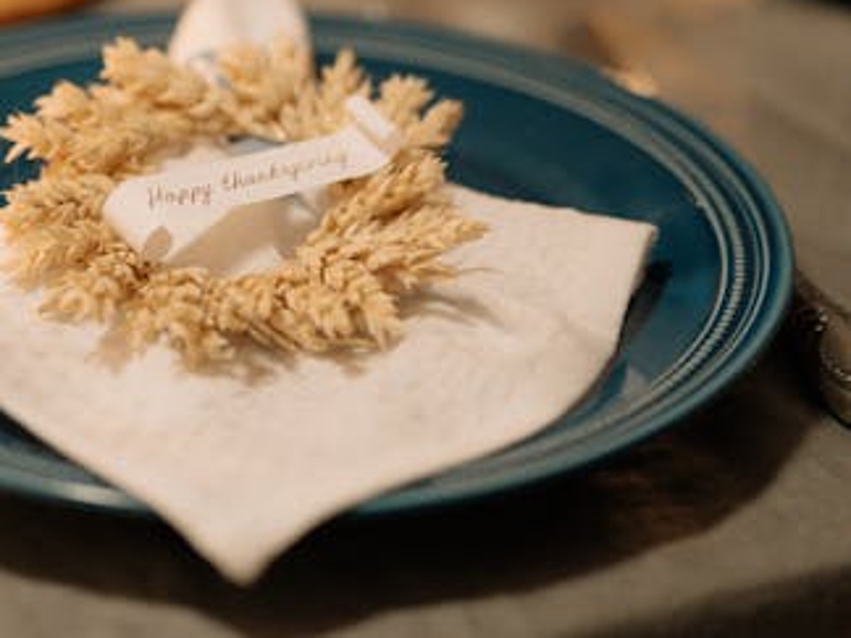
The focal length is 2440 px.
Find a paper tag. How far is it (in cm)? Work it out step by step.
Location: (245, 182)
Endpoints: (114, 227), (397, 129)
Size in pixels = √((397 - 114)² + (227 - 129)²) = 299 px
Actual size ≈ 7.6 cm
Distance = focal length · actual size / size in pixels = 2440 · 7.6 / 299 = 62.0 cm
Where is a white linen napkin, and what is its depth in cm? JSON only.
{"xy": [287, 408], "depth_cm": 56.2}
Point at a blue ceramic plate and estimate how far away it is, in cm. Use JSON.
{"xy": [495, 150], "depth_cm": 68.2}
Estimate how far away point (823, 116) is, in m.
0.781
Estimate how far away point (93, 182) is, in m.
0.610
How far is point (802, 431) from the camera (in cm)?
59.9
